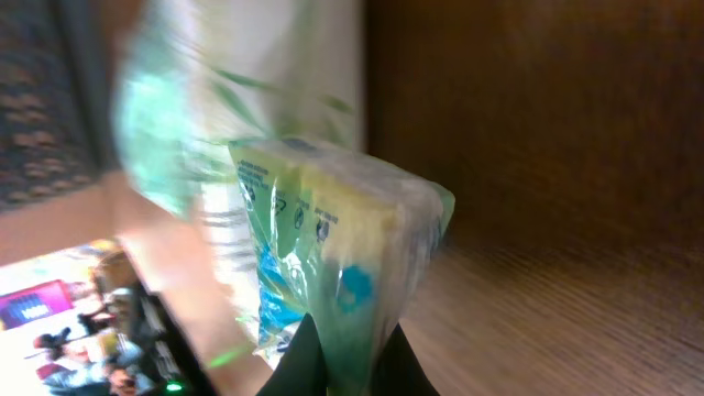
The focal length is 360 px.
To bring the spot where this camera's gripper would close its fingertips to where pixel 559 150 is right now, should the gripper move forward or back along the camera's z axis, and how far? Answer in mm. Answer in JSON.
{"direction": "back", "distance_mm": 20}

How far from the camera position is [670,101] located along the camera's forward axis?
0.197ft

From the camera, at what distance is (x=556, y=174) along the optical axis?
0.077m

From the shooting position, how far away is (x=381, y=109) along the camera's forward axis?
0.109 metres

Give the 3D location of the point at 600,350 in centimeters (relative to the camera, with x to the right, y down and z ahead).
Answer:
(5.5, 3.4, 7.8)

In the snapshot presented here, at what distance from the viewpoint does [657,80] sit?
0.198 ft

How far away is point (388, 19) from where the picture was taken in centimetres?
9.8

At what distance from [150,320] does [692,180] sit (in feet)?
2.173

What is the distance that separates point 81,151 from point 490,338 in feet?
1.782

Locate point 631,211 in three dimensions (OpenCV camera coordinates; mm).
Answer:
(54, 3, 68)

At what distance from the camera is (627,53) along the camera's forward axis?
0.204ft

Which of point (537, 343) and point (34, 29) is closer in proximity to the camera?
point (537, 343)

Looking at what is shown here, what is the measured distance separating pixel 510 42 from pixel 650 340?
67 millimetres

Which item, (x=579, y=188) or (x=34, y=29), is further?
(x=34, y=29)

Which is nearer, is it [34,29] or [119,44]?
[119,44]

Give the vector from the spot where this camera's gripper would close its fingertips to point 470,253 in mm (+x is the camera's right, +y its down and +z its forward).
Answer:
(33, -19, 2)

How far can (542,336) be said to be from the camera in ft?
0.284

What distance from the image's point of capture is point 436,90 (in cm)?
9.3

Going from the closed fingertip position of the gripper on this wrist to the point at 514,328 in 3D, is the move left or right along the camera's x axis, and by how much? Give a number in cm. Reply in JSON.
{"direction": "right", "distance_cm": 4.3}

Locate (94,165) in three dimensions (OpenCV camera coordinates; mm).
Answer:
(-349, -43, 484)

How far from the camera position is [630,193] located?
0.067 metres

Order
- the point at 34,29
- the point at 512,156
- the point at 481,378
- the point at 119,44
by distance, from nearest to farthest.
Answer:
the point at 512,156
the point at 481,378
the point at 119,44
the point at 34,29

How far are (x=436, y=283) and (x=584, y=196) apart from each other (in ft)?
0.163

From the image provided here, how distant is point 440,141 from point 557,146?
0.094 ft

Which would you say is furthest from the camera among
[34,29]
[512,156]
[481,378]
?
[34,29]

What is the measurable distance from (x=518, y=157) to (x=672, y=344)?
46mm

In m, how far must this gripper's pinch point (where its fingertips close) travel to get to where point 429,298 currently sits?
0.030
